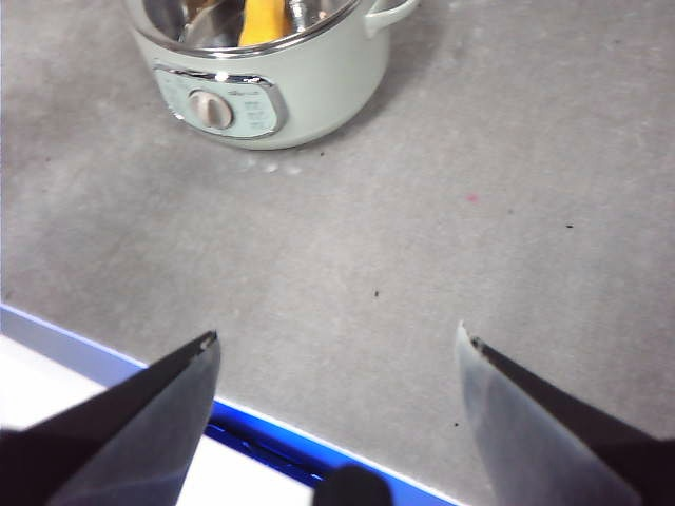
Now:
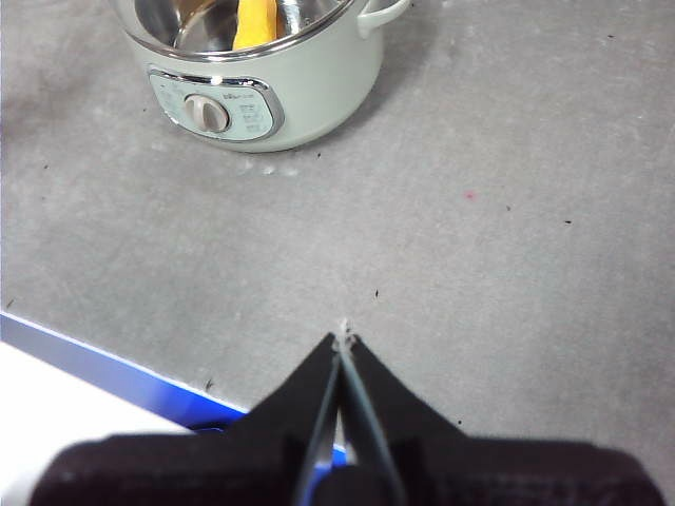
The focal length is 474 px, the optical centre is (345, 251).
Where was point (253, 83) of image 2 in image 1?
[259, 80]
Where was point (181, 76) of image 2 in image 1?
[187, 71]
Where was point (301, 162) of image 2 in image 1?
[304, 161]
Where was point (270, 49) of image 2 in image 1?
[276, 46]
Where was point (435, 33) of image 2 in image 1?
[441, 34]
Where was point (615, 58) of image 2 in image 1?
[620, 64]
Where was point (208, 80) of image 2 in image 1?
[213, 76]
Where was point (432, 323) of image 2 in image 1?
[432, 324]
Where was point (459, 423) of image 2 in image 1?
[455, 425]
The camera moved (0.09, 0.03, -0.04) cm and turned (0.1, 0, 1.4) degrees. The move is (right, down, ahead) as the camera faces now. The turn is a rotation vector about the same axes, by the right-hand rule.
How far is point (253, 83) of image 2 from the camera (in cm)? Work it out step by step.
In image 1: (259, 80)
Lens distortion: small
With the camera's turn undone = (259, 80) rotated by (-0.1, 0, -1.4) degrees = (255, 83)
Shift in x = 255 - 253 = 2 px, too small to triangulate
Depth by eye ≈ 39.1 cm
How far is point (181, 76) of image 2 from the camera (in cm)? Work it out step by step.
In image 1: (187, 71)
Lens distortion: small
With the camera's turn undone = (187, 71) rotated by (-0.1, 0, -1.4) degrees = (183, 76)
Shift in x = 183 - 181 = 2 px, too small to triangulate
Depth by eye ≈ 39.7 cm
